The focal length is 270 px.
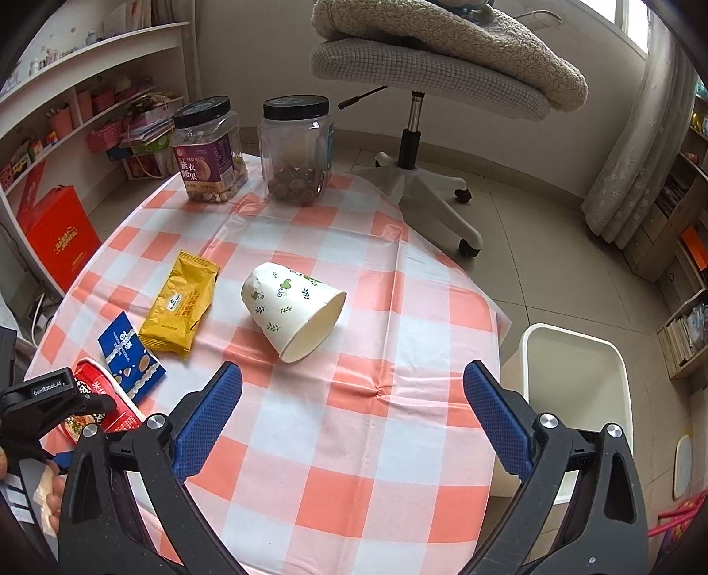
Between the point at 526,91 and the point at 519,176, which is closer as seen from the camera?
the point at 526,91

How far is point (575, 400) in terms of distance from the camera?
1.080 ft

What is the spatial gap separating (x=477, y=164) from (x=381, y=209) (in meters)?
1.00

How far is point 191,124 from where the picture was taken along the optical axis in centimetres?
28.9

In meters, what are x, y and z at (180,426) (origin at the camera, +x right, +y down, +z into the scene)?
(-0.054, 0.043, 0.064)

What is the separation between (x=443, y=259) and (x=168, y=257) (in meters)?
0.41

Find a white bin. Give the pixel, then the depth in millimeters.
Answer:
(575, 381), 324 millimeters

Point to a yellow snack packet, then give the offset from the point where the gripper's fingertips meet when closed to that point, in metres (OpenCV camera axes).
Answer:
(182, 305), offset (-0.201, -0.017, 0.142)

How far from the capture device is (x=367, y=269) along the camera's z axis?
33.1 centimetres

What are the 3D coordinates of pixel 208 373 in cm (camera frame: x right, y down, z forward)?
(-14.6, 8.4, 23.5)

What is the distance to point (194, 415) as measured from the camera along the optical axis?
7.1 centimetres

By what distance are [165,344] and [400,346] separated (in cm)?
24.8

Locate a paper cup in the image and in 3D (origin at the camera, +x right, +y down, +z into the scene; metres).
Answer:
(294, 310), at (-0.051, 0.018, 0.228)

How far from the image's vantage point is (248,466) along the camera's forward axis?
0.606 ft

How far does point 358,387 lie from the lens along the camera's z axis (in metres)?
0.24

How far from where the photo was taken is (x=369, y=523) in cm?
16.2

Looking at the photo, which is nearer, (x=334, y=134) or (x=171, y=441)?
(x=171, y=441)

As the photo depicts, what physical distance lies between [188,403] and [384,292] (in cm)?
25.5

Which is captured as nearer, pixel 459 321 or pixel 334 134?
pixel 459 321

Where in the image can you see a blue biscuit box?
(131,358)

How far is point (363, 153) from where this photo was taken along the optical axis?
1.15 m
